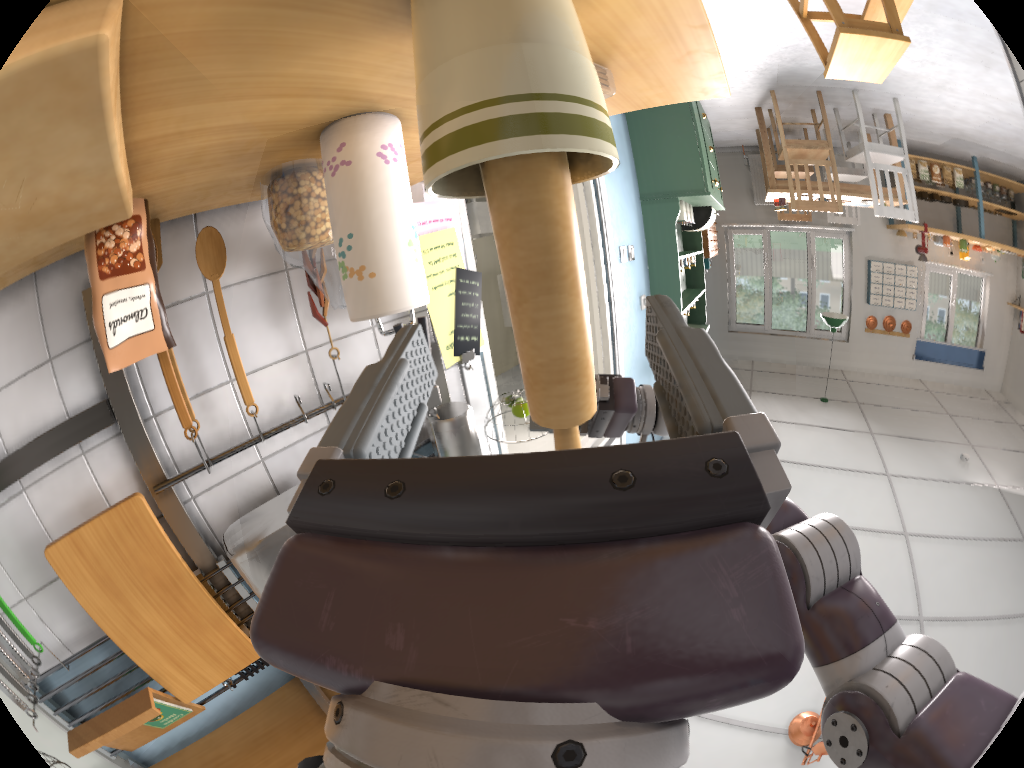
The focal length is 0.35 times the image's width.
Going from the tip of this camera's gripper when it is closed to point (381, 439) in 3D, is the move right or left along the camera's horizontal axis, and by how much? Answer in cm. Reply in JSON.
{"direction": "left", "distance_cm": 5.1}

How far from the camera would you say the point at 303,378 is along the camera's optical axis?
588mm

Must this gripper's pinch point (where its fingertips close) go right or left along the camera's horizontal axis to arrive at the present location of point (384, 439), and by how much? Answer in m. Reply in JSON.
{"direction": "left", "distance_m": 0.051}

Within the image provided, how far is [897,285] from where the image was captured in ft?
7.39

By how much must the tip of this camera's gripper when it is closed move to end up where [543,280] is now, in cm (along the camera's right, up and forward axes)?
(1.0, 4.3, 6.1)

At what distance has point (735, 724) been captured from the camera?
2.314 ft

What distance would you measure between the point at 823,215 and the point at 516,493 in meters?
4.77

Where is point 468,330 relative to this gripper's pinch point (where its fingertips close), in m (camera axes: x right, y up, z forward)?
(-0.110, 0.103, 0.670)

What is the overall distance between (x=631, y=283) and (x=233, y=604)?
206.3cm

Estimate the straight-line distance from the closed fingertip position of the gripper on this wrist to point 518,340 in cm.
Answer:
9.8

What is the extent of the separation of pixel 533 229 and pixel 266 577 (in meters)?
0.58

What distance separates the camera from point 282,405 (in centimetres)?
55.9

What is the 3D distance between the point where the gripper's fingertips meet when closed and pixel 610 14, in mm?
275

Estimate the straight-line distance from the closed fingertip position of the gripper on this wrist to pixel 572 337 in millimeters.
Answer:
88

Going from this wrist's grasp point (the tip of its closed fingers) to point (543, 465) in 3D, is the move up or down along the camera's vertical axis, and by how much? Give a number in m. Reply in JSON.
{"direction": "down", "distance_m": 0.035}

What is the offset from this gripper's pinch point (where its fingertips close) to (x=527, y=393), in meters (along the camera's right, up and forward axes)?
(0.002, -0.027, 0.121)

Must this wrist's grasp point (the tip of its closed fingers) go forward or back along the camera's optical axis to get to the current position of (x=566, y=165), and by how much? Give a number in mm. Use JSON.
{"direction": "forward", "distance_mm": 39}

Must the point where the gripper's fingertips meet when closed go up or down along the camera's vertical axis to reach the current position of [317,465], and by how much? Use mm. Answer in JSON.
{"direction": "down", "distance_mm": 39}

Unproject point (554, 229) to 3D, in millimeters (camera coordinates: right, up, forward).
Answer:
(25, 91, 199)

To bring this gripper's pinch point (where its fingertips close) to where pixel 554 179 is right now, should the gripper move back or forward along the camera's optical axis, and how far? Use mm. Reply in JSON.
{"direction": "forward", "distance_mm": 34}
